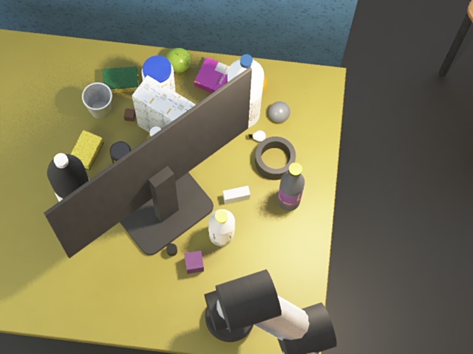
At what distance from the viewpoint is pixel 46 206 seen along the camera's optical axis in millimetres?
2492

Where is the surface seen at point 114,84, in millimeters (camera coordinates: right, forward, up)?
(-322, 2579, 246)

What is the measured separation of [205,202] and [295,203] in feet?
0.76

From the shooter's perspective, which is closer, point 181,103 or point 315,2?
point 181,103

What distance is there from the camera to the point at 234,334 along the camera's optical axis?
2.35 meters

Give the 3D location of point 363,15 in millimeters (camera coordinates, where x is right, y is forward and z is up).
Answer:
(455, 3495, 580)

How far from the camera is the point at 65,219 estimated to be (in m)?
2.08

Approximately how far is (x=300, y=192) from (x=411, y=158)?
1.03m

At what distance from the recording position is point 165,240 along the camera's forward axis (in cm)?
245.6

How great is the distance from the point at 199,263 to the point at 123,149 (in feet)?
1.11

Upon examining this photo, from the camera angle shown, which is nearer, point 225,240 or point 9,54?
point 225,240

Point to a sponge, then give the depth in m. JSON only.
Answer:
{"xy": [121, 79], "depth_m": 2.585}

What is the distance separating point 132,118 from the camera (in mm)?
2555

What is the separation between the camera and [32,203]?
8.184ft

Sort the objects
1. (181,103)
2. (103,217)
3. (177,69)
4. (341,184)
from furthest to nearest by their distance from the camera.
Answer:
(341,184), (177,69), (181,103), (103,217)

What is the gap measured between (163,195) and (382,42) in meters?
1.44

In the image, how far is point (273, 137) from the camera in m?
2.52

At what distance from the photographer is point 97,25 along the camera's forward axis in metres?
2.97
